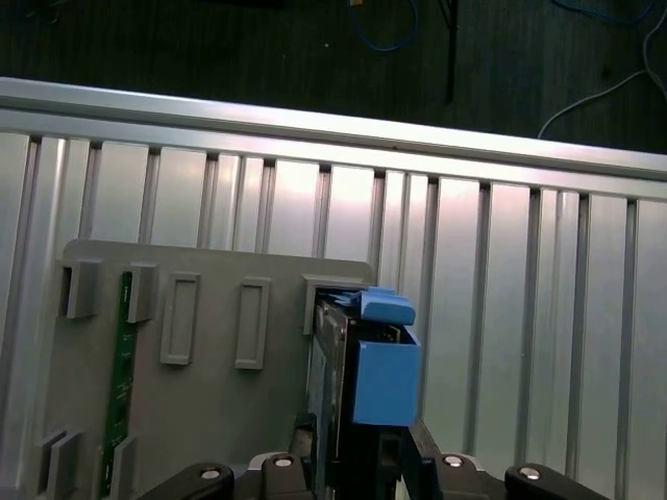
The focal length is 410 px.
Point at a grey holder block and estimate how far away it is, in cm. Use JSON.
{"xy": [253, 309], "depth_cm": 26.9}
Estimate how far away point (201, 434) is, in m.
0.269
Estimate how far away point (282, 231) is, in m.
0.288
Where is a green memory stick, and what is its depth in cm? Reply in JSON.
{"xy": [126, 330], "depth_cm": 25.1}
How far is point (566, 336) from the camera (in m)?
0.304
